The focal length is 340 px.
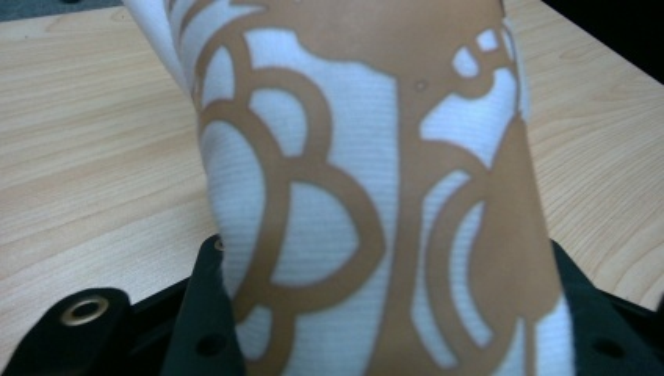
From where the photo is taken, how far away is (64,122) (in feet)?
0.65

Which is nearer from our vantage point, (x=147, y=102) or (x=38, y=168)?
(x=38, y=168)

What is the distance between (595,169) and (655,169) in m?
0.06

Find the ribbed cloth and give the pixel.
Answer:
(337,157)

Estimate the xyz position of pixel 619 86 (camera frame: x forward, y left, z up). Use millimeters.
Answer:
(324, -276, 98)

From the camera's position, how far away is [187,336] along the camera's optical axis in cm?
5.8

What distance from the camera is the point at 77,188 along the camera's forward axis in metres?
0.18

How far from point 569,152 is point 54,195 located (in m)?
0.34

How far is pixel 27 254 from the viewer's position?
0.16m

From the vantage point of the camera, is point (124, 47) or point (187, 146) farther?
point (124, 47)

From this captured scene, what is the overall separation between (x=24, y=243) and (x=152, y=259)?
0.191ft

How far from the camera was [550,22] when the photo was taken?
0.37 meters

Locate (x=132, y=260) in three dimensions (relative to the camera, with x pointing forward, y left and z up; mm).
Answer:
(162, 96, -35)

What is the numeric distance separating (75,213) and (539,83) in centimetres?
35.9

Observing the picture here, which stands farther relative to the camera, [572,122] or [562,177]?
[572,122]

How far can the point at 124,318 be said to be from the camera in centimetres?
6.3

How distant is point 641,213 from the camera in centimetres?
23.7

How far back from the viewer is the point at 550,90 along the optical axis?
30.2 cm
